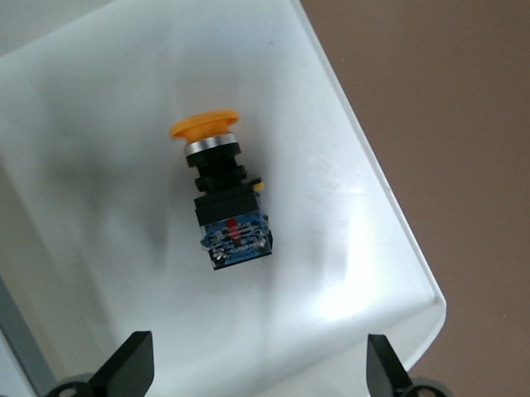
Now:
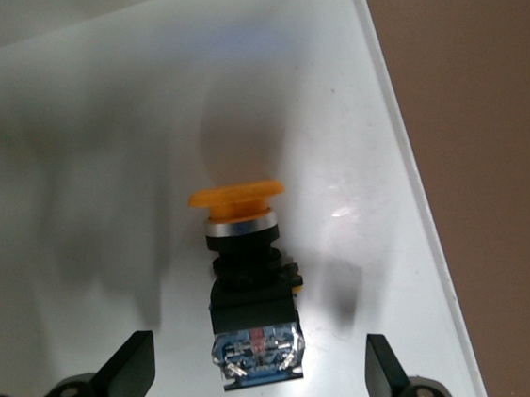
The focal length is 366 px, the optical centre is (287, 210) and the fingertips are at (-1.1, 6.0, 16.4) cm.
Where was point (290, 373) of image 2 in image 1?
[261, 251]
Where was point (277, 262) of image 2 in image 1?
[240, 169]
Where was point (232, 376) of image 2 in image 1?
[218, 260]
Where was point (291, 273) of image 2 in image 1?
[254, 179]
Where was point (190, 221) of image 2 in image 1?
[177, 156]
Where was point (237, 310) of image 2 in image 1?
[214, 206]
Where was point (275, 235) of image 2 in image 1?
[236, 150]
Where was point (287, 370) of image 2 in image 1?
[259, 249]
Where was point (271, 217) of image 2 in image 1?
[231, 136]
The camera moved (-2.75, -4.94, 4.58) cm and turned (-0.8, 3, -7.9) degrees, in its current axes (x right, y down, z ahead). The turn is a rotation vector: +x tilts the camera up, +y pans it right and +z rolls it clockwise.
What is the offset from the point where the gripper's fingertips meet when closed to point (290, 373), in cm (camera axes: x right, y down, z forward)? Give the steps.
Match in image 1: (261, 251)
Lens distortion: small
Corrected for the turn = (261, 251) rotated by (0.8, -3, 7.9) degrees = (237, 241)
Disparity in y = 241 - 373 = -132 px
Pixels from centre = 241 - 210 = 31 px
Depth = (focal length × move down - pixels from centre × move ahead) / disparity = (366 × (-4.94) - 31 × 4.58) / (-132) = (-1808.04 - 141.98) / (-132) = -1950.02 / (-132) = 14.8 cm
Right of the camera = (x - centre x) × depth / focal length = (290 - 287) × 14.8 / 366 = 0.1 cm
Down from the camera = (y - centre y) × depth / focal length = (373 - 210) × 14.8 / 366 = 6.6 cm
Offset = (right, down, depth) - fingertips = (0.1, 6.6, 14.8) - (-1.1, 6.0, 16.4) = (1.2, 0.6, -1.6) cm
Would closing now pinch that exact spot? yes
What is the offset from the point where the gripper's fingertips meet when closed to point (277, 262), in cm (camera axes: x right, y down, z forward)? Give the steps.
Match in image 1: (240, 169)
Lens distortion: small
Corrected for the turn = (240, 169) rotated by (0.8, -3, 7.9) degrees = (227, 156)
Disparity in y = 156 - 262 = -106 px
Pixels from centre = 156 - 210 = -54 px
Depth = (focal length × move down - pixels from centre × move ahead) / disparity = (366 × (-4.94) - (-54) × 4.58) / (-106) = (-1808.04 - (-247.32)) / (-106) = -1560.72 / (-106) = 14.7 cm
Right of the camera = (x - centre x) × depth / focal length = (277 - 287) × 14.7 / 366 = -0.4 cm
Down from the camera = (y - centre y) × depth / focal length = (262 - 210) × 14.7 / 366 = 2.1 cm
Offset = (right, down, depth) - fingertips = (-0.4, 2.1, 14.7) - (-1.1, 6.0, 16.4) = (0.7, -3.9, -1.7) cm
Would closing now pinch that exact spot? no
